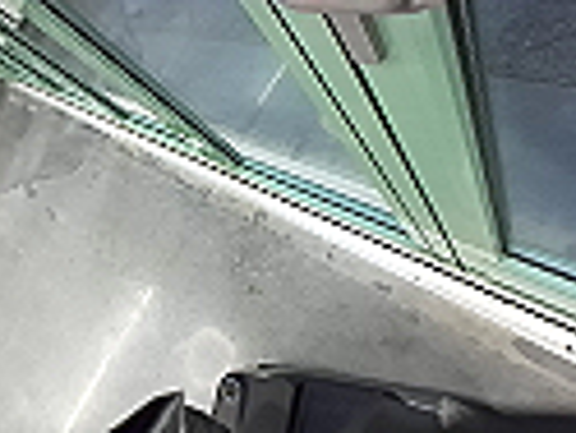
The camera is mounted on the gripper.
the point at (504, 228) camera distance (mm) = 787
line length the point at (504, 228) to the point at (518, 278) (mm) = 182
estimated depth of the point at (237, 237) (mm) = 1499
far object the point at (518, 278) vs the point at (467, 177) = point at (518, 278)
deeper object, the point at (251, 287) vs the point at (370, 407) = point at (251, 287)
